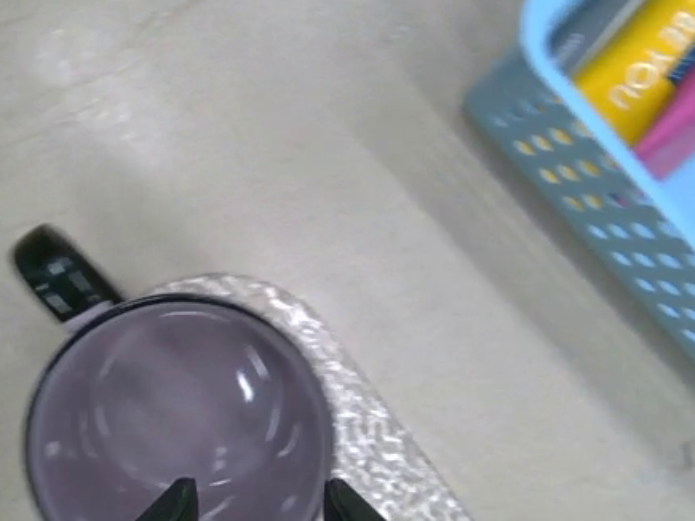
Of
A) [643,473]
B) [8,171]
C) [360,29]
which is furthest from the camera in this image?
[643,473]

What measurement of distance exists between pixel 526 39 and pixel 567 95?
0.068 feet

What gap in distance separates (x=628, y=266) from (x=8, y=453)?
10.22 inches

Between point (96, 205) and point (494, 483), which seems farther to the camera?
point (494, 483)

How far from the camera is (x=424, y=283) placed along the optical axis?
297 mm

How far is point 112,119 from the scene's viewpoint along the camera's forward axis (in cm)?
27.4

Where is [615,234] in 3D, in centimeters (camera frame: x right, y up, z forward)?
(9.9, 0.9, 27.2)

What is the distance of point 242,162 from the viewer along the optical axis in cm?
28.3

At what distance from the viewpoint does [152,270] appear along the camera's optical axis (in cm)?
27.6

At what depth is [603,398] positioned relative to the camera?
0.312 m

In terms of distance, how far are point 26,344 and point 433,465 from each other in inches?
7.01

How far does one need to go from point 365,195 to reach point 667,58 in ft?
0.418

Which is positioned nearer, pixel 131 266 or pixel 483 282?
pixel 131 266

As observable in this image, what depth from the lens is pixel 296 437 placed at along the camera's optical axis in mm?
208

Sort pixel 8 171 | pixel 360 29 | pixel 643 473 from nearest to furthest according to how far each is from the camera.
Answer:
pixel 8 171
pixel 360 29
pixel 643 473

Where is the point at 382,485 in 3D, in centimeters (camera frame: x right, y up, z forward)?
(1.5, -9.6, 29.3)

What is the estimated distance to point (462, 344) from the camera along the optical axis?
0.985ft

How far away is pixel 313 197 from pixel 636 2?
0.497 ft

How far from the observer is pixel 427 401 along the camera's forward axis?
0.297 m

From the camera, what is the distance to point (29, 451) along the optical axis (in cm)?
18.1

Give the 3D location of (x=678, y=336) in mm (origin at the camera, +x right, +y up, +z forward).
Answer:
(137, -33, 304)

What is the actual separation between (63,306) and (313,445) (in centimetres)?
8.4

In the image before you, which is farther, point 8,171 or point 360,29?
point 360,29
